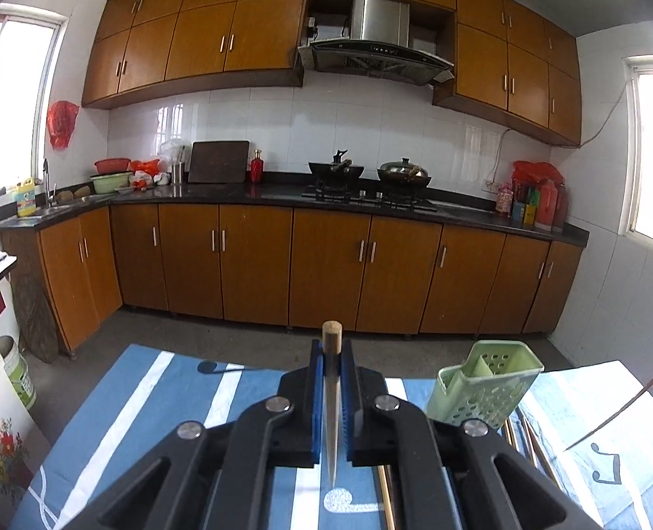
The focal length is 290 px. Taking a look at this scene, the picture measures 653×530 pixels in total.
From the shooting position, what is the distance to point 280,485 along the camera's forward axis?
255mm

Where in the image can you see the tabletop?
(145, 394)

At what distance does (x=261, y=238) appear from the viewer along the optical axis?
1430 millimetres

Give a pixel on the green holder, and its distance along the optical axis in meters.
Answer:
(482, 385), 0.262 meters

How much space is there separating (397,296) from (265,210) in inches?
32.88

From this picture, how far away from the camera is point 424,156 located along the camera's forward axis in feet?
5.955

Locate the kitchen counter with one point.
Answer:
(286, 193)

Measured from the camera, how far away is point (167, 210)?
4.511 feet

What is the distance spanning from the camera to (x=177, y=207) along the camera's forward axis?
1372 mm

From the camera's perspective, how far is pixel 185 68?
127.7cm

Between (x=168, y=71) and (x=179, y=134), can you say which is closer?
(x=168, y=71)

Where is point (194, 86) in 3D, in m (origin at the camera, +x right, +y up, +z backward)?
(-0.890, 1.215, -1.513)

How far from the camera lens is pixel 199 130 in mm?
1771

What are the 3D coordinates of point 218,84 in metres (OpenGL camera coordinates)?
(-0.715, 1.203, -1.525)

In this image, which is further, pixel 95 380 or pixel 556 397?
pixel 95 380

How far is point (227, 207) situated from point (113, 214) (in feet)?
2.624

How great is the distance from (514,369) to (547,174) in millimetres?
2024

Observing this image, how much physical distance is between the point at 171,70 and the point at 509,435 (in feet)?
7.052

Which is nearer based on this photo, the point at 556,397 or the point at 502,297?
the point at 556,397

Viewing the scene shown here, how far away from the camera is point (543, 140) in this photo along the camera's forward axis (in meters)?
1.635
